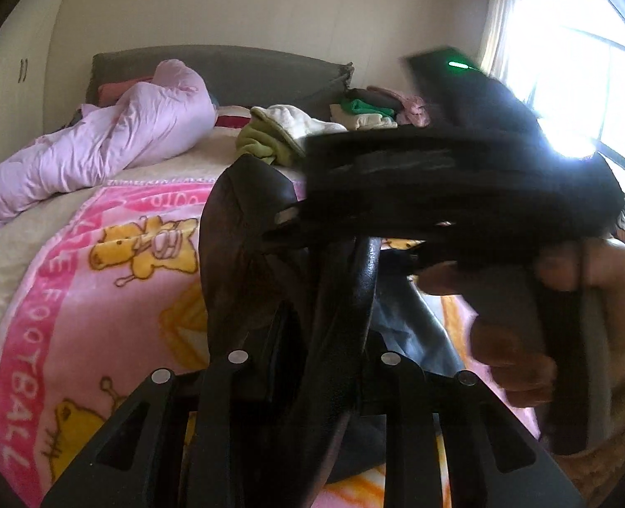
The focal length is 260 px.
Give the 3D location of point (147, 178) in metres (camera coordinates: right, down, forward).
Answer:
(-0.486, -0.219, 0.616)

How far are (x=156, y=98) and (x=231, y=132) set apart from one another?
66.4 cm

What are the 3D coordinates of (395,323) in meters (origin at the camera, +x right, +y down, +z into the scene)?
(0.082, 0.068, 0.237)

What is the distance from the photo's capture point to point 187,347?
0.256 meters

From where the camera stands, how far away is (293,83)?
64.08 inches

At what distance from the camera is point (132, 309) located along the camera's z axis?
10.66 inches

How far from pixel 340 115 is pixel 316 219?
1919 millimetres

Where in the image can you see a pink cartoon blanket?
[86, 283]

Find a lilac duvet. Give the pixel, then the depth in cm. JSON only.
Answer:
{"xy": [107, 138], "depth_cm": 53.7}

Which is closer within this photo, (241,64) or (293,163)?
(293,163)

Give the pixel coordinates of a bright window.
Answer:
[583, 67]

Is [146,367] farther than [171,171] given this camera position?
No

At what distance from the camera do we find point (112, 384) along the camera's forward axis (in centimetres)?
18.4

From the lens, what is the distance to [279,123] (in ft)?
2.684

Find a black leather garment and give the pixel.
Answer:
(248, 250)

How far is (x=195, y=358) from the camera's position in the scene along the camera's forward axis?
0.249 m

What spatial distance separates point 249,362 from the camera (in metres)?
0.075

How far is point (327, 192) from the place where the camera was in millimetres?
64

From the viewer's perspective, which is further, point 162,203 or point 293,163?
point 293,163

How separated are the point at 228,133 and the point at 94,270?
3.894 ft

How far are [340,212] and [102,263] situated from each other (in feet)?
1.394
